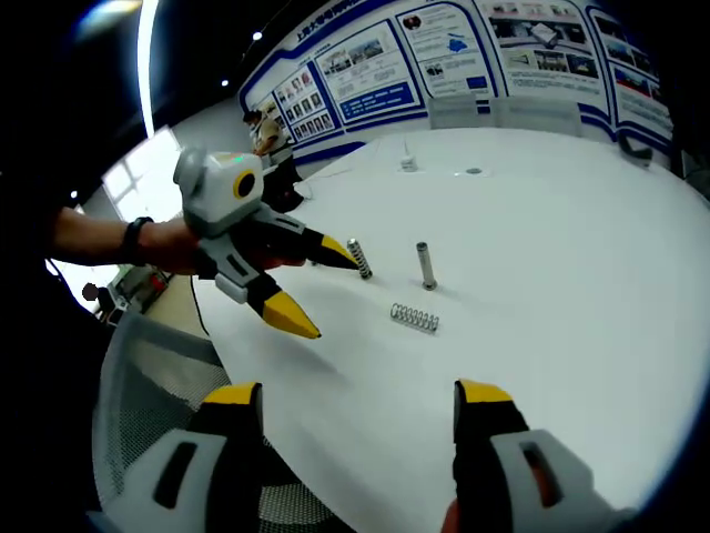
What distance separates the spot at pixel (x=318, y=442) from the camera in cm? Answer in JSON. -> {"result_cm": 16.5}
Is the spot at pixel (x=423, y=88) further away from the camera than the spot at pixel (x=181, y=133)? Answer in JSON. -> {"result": false}
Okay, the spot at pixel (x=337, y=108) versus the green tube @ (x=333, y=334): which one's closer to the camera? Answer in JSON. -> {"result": null}
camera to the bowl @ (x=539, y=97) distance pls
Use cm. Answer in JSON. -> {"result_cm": null}
